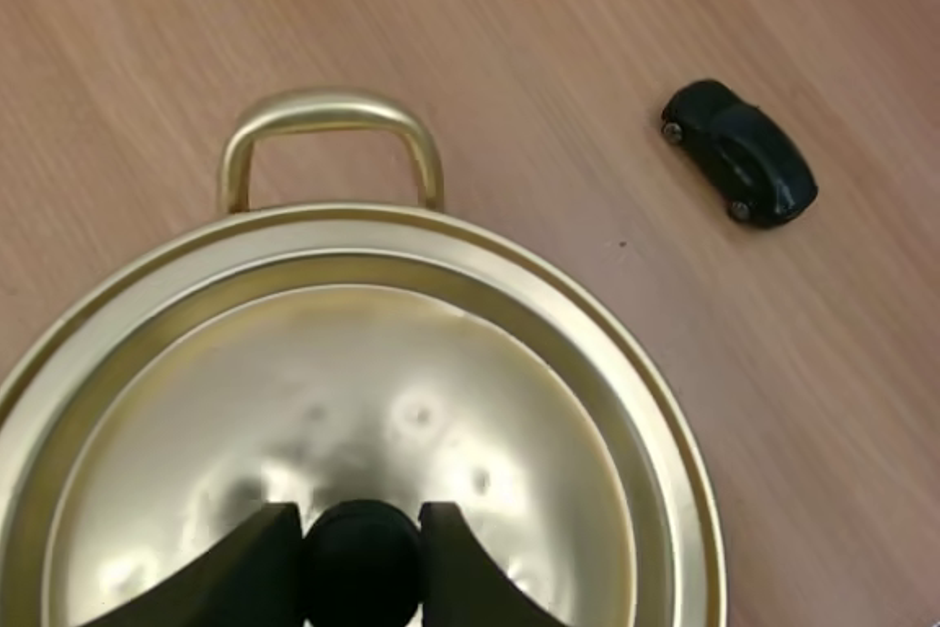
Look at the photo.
If a horizontal line sweeps down the photo from its top edge, which would it touch first, the lid or the car?
the car
To approach the car, should a gripper at the image's centre head left or right in the picture?
right
Which way, right or left in the camera view, would the car need to slide to close the horizontal gap with the lid?
left
If an ultrasonic sensor beside the lens pinged both, which echo would return first: the car or the lid?
the lid
Suppose scene points in front of the lens get negative z values. Which object's z is the minimum of the two, the lid or the car?
the car
